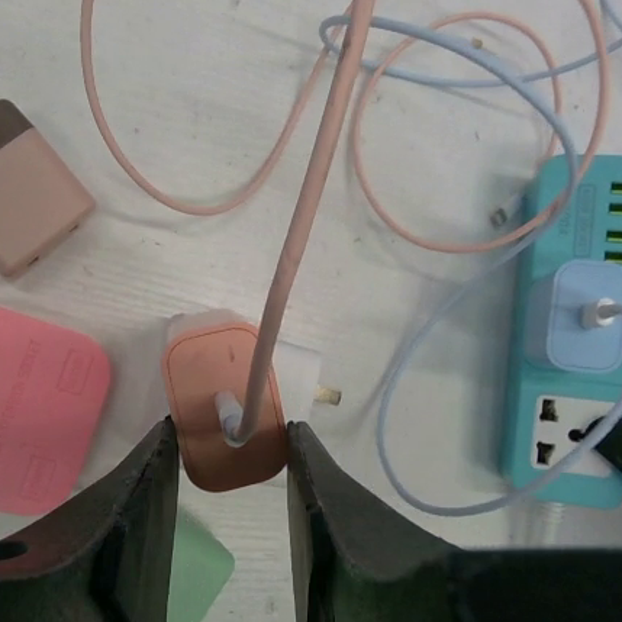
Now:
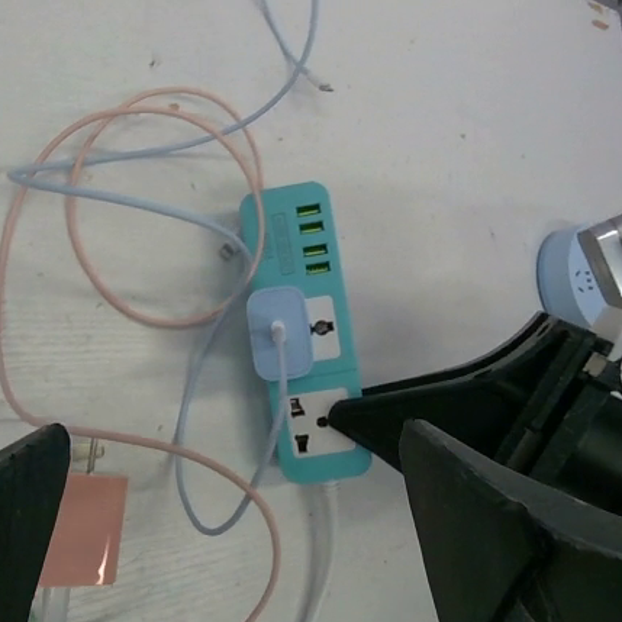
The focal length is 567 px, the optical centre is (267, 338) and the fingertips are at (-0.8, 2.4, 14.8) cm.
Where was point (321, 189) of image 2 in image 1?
out of view
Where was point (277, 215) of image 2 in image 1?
[585, 186]
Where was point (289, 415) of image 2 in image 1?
[537, 417]
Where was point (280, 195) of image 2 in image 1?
[595, 163]
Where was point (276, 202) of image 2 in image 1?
[588, 170]
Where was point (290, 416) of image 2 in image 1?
[538, 419]
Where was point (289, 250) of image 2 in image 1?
[589, 229]
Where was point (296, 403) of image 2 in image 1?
[549, 406]
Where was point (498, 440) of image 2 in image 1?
out of view
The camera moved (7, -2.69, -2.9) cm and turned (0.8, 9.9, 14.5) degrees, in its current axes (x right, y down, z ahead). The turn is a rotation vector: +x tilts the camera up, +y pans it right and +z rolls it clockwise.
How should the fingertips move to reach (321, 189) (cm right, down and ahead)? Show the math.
Same point in image 1: out of view, so can't triangulate
Depth: about 29.3 cm
Right of the camera = (x - centre x) * depth / focal length = (321 - 267) * 29.3 / 567 = 2.8 cm
Down from the camera = (y - centre y) * depth / focal length = (189 - 338) * 29.3 / 567 = -7.7 cm
From the fingertips = (right, down, depth) - fingertips = (2.8, -7.7, 29.3) - (-0.8, 2.4, 14.8) = (3.6, -10.1, 14.5) cm
If I closed now, would that point be between the fingertips? no
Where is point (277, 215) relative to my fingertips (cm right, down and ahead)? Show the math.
Same point in image 1: (585, 186)
Lens distortion: small
With the camera's turn undone = (585, 186) rotated by (-0.8, -9.9, -14.5) degrees = (424, 147)
Parallax in x = 424 - 277 = 147 px
Pixels from centre = 424 - 267 = 157 px
Depth = (focal length * move right - pixels from centre * move ahead) / parallax = (567 * 7 - 157 * (-2.9)) / 147 = (3969 - (-455.3)) / 147 = 4424.3 / 147 = 30.1 cm
Right of the camera = (x - centre x) * depth / focal length = (277 - 267) * 30.1 / 567 = 0.5 cm
Down from the camera = (y - centre y) * depth / focal length = (215 - 338) * 30.1 / 567 = -6.5 cm
From the fingertips = (right, down, depth) - fingertips = (0.5, -6.5, 30.1) - (-0.8, 2.4, 14.8) = (1.3, -8.9, 15.3) cm
If I closed now, would that point be between the fingertips? no
